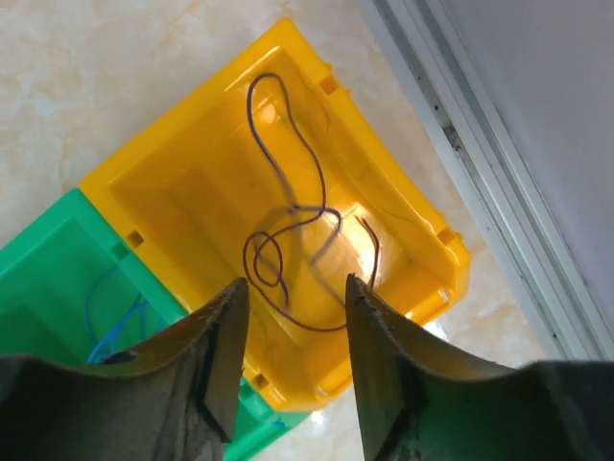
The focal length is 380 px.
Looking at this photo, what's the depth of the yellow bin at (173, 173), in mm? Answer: 219
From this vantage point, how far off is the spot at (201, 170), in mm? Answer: 241
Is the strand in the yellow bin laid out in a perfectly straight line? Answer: No, the strand is curved and looped.
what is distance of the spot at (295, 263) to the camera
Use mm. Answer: 253
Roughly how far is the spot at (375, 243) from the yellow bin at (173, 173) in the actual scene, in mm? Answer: 136
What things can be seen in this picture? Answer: Yellow bin, green bin, dark strand, blue strands, black gripper fingers, metal rail
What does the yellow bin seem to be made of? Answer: Plastic
